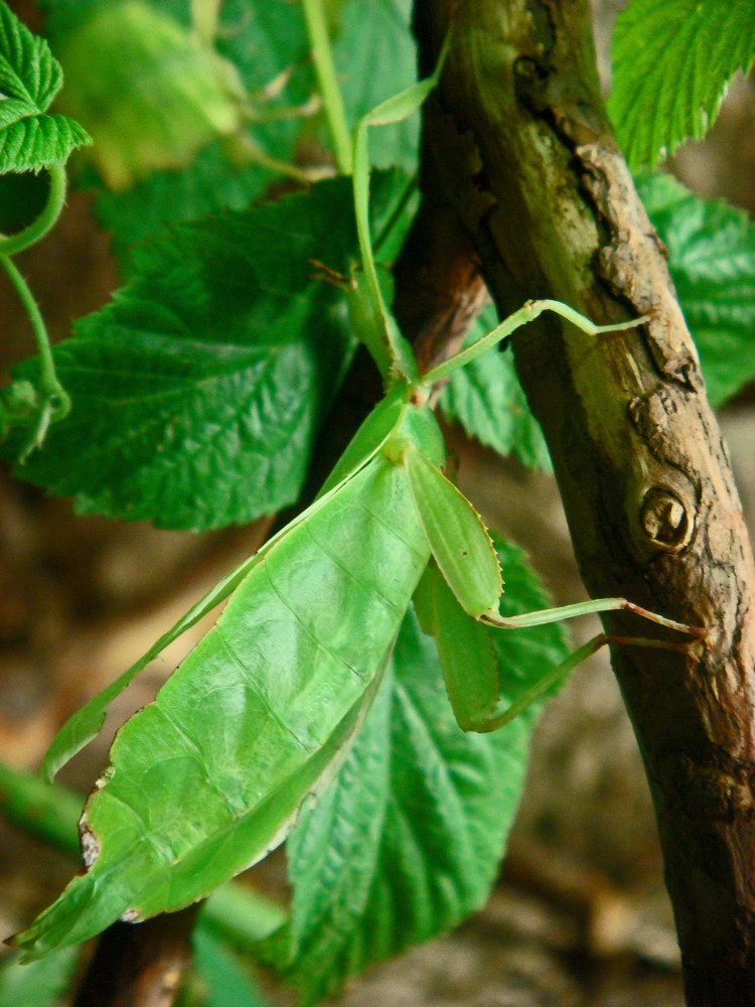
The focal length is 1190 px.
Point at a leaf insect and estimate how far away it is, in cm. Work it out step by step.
Position in the image: (304, 644)
Opposite edges: (44, 953), (546, 300)
Apparent size = sqrt((546 - 44)^2 + (953 - 300)^2) = 824 px
Physical size: about 9.7 cm
Distance from the camera = focal length * physical size / apparent size = 1190 * 9.7 / 824 = 14.0 cm
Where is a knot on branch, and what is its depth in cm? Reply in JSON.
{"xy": [666, 519], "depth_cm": 12.9}
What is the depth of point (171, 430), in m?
0.180
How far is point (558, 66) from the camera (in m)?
0.148
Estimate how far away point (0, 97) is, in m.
0.134
